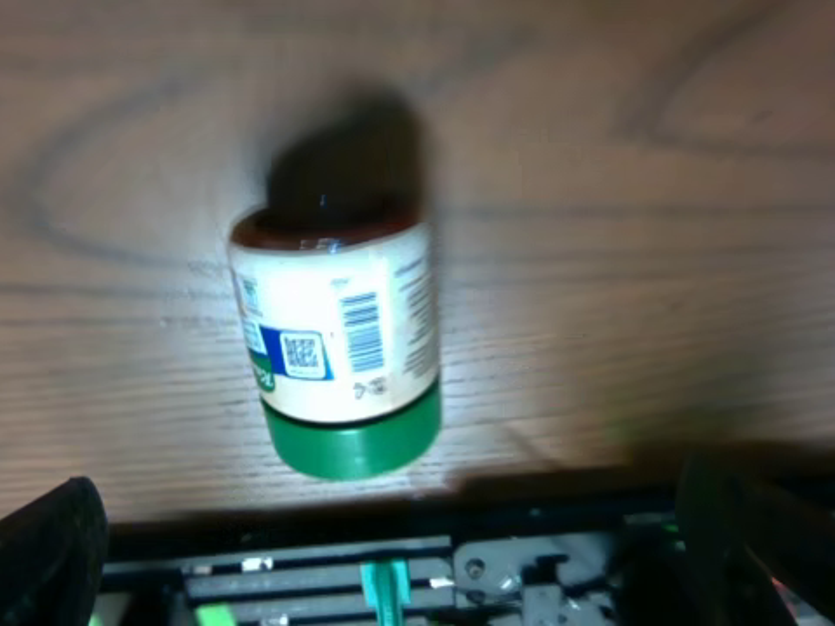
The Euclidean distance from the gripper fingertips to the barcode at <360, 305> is 78 millimeters.
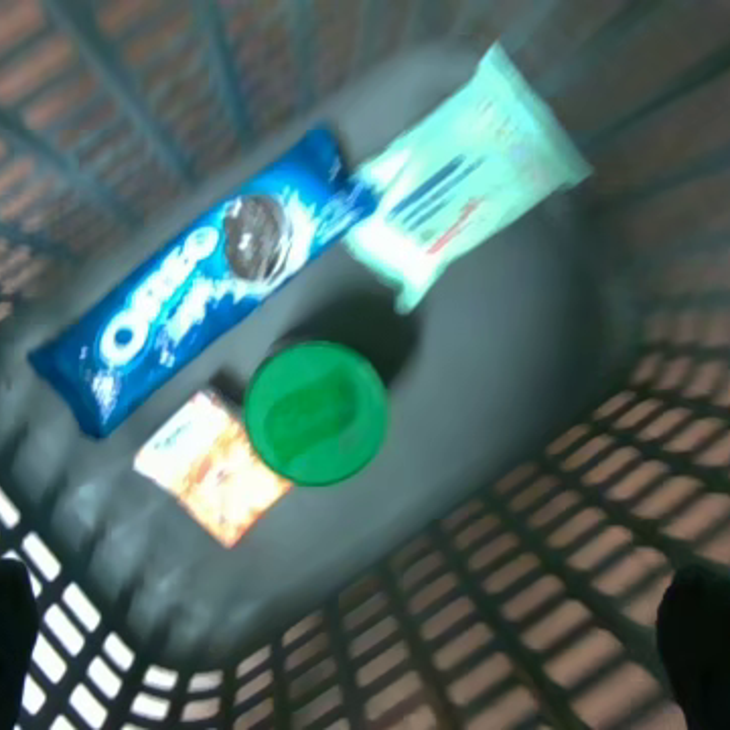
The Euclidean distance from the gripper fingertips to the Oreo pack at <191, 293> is 275 millimeters.
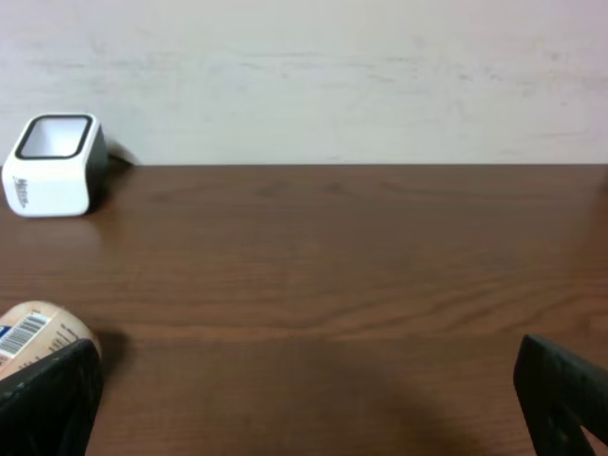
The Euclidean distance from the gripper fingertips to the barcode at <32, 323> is 212 millimeters.
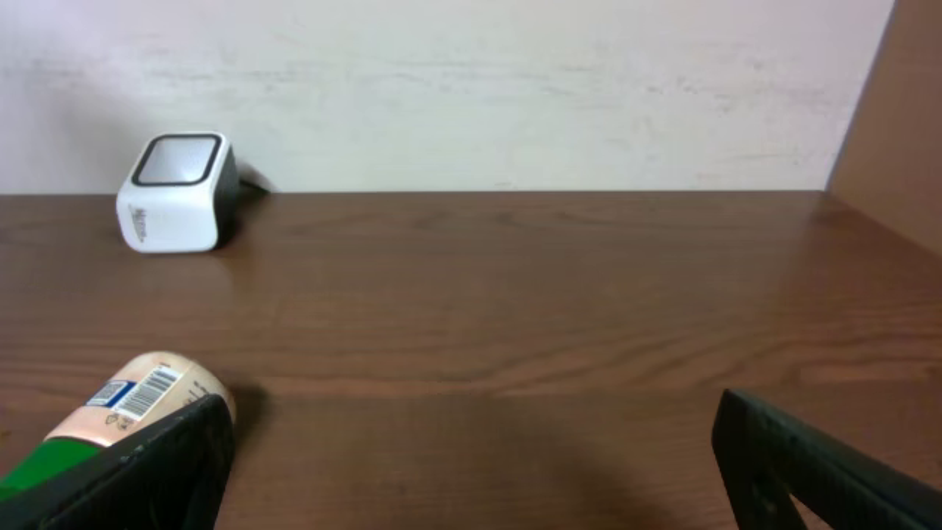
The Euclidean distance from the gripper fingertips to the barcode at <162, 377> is 210 millimeters.
